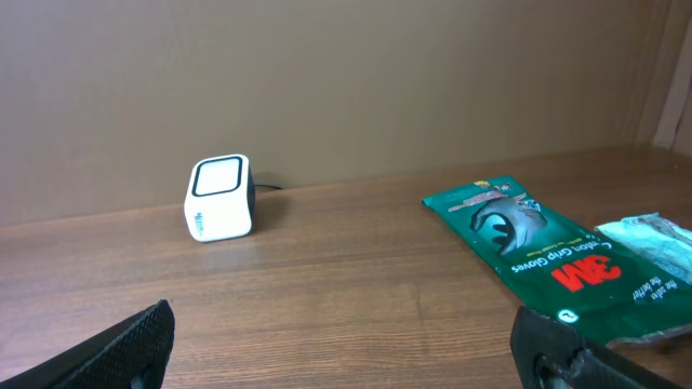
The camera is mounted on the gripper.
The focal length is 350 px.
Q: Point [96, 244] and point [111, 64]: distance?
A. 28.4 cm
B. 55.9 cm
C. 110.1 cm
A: A. 28.4 cm
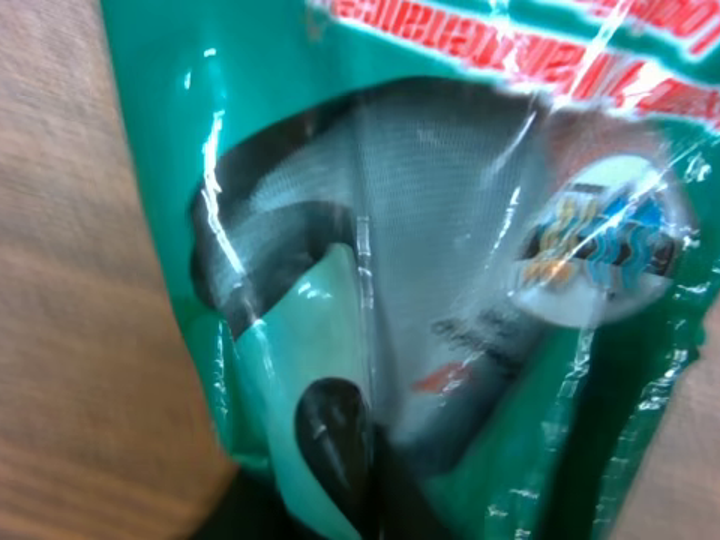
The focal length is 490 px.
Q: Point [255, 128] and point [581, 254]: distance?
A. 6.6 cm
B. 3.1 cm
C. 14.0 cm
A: A. 6.6 cm
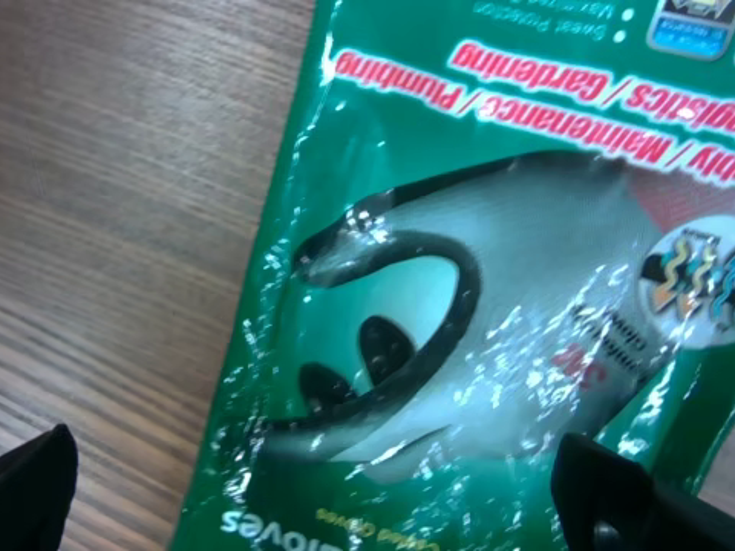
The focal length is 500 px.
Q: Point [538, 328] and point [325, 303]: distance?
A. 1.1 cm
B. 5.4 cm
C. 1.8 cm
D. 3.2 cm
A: B. 5.4 cm
